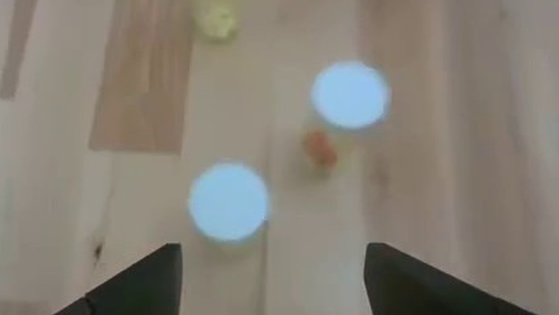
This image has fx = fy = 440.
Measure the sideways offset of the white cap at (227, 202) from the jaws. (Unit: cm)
left by 1.3

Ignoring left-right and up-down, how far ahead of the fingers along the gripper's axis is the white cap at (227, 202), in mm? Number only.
37

